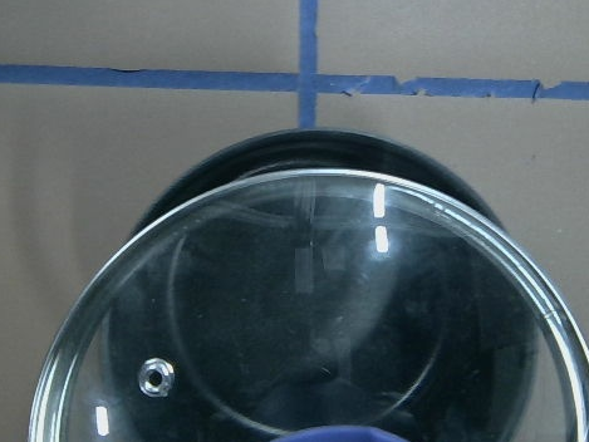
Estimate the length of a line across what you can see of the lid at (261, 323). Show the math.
Real span ≈ 17.9 cm
Edges: (64, 323), (574, 323)
Apparent span = 574 − 64 = 510 px
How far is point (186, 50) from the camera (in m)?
0.312
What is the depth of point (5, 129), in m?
0.311
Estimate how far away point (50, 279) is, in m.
0.314
